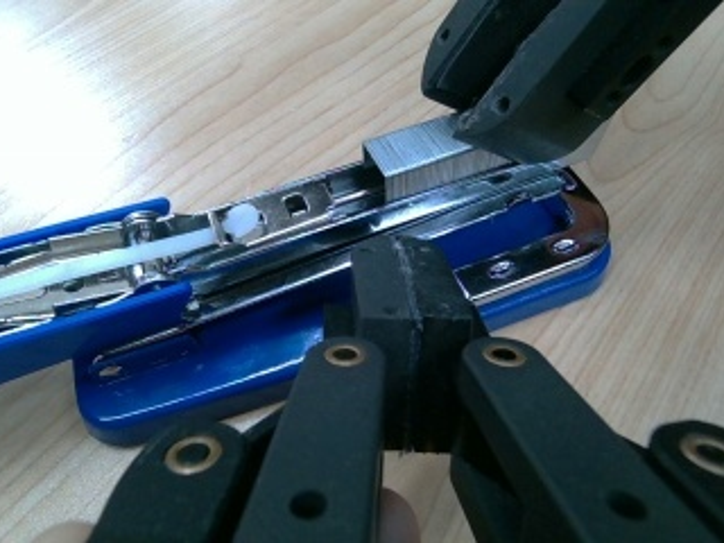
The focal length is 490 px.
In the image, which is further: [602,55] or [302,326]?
[302,326]

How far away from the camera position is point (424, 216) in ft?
0.360

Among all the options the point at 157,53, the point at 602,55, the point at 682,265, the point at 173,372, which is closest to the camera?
the point at 602,55

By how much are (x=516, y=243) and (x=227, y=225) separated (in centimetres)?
6.8

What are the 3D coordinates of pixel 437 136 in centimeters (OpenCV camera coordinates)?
(1.6, -2.9, 10.5)

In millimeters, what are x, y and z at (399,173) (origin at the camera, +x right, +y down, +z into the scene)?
(7, -20, 100)

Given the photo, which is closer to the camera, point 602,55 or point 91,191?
point 602,55

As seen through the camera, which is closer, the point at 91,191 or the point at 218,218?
the point at 218,218

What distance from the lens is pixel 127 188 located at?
0.482ft

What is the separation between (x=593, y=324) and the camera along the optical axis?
4.93 inches

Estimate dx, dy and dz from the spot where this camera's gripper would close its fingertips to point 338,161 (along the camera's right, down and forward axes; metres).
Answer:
(-0.013, -0.037, 0.043)

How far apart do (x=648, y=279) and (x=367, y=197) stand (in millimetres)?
82

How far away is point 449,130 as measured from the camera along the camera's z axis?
10.6 cm

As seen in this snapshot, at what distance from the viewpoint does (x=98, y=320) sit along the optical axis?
0.086 meters

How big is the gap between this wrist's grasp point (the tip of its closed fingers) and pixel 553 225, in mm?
46

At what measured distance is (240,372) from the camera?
0.340 ft

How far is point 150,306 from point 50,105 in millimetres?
124

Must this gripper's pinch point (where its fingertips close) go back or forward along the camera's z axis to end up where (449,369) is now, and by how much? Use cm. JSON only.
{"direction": "back", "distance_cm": 4.1}

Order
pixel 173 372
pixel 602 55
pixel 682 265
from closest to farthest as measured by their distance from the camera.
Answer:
pixel 602 55 < pixel 173 372 < pixel 682 265

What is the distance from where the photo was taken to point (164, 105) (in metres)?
0.170

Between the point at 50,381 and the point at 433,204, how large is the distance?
0.321 ft

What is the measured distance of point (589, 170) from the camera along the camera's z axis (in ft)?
0.512

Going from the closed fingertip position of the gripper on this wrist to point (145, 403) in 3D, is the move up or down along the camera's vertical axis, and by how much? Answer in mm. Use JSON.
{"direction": "down", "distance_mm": 25}

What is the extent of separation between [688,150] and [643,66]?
0.099 metres

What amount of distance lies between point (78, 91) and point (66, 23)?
0.162 feet

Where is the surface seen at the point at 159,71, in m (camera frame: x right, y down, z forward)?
(-0.076, -0.075, 0.181)

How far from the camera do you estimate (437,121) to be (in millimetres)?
107
